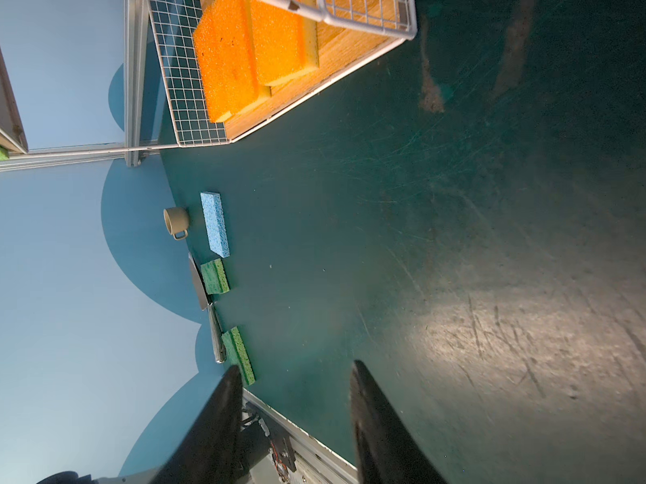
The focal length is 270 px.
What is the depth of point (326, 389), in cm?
36.2
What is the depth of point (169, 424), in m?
0.78
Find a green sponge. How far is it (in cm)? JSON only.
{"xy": [233, 340], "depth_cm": 60.8}
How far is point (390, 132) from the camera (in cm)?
20.6
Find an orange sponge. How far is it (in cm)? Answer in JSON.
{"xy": [284, 32], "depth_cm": 23.0}
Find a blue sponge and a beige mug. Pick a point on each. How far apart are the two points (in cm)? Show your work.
Blue sponge: at (211, 199), depth: about 52.0 cm
Beige mug: at (176, 215), depth: about 72.2 cm
Gap across the image: about 15.3 cm
Depth gap = 72.2 - 52.0 = 20.2 cm
Straight-line distance = sqrt(gap across the image^2 + depth gap^2) = sqrt(15.3^2 + 20.2^2) = 25.3 cm
